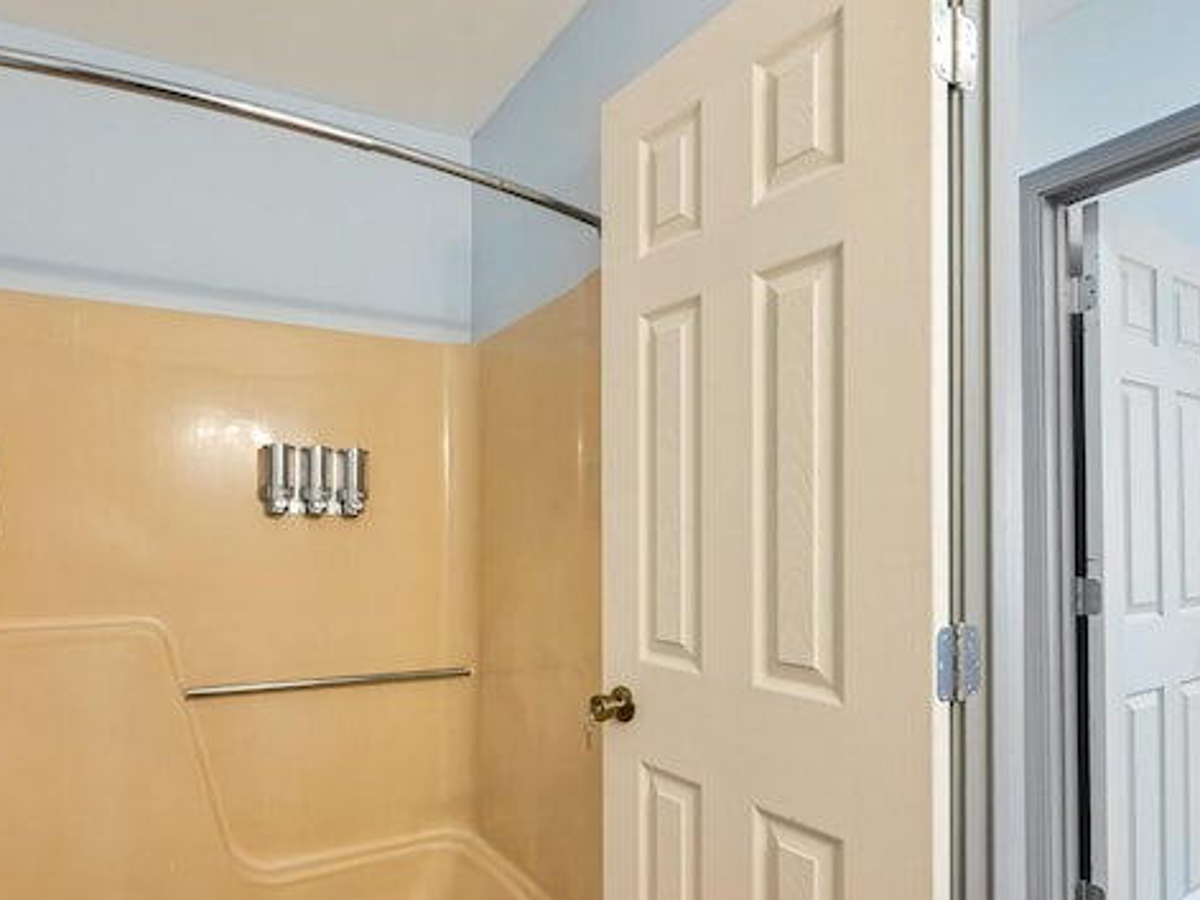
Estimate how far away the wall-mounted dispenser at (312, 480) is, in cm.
188.8
